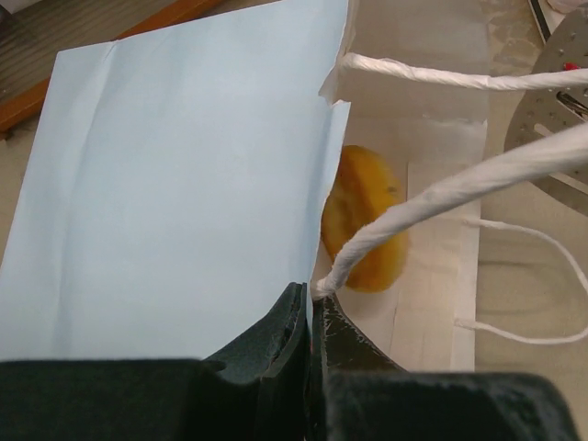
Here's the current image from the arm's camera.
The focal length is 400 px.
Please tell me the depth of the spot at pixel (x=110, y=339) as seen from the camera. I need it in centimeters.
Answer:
21.1 cm
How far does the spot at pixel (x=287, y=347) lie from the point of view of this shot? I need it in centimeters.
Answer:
8.5 cm
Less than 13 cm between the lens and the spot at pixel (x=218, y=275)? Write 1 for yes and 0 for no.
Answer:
0
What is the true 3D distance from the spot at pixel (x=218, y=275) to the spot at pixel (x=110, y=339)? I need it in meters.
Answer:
0.070 m
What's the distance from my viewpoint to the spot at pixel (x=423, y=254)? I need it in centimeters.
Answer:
30.6 cm
